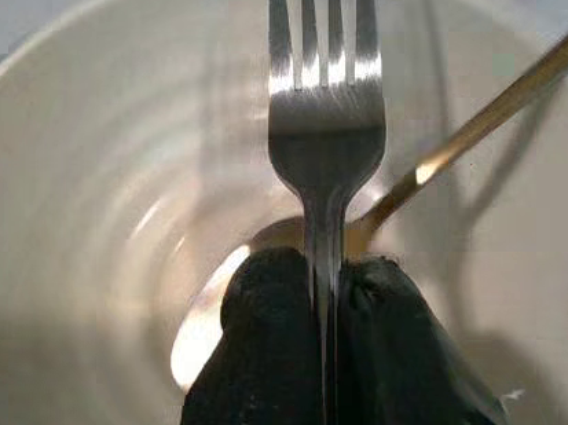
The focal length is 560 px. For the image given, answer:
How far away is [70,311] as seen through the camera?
14.2 centimetres

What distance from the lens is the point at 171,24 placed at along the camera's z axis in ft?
0.480

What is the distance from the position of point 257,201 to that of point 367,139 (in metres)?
0.052

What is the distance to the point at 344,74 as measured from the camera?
0.393 feet

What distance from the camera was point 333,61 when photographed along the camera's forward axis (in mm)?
122

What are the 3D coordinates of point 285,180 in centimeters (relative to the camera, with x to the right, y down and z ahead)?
(0.0, -0.6, 11.4)

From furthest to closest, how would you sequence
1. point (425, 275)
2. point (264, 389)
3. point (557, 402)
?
point (425, 275), point (557, 402), point (264, 389)

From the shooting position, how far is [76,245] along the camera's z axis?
147 mm

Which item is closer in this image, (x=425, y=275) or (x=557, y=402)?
(x=557, y=402)

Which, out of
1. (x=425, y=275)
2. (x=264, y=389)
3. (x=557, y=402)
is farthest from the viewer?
(x=425, y=275)

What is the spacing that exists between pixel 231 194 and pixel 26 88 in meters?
0.059

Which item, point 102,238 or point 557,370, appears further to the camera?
point 102,238

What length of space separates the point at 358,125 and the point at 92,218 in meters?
0.078

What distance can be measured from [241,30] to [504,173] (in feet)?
0.250

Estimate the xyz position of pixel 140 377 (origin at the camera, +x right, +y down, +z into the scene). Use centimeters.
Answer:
(-3.6, 4.2, 14.0)

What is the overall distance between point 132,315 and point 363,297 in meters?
0.090

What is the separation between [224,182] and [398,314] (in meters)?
0.097

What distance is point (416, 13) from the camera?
137 millimetres

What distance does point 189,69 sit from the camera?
6.06 inches

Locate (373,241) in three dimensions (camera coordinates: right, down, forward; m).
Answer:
(0.024, 0.008, 0.153)

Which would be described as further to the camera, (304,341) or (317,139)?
(317,139)

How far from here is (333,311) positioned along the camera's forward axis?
89 mm

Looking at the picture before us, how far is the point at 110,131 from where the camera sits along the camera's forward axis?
15.1cm
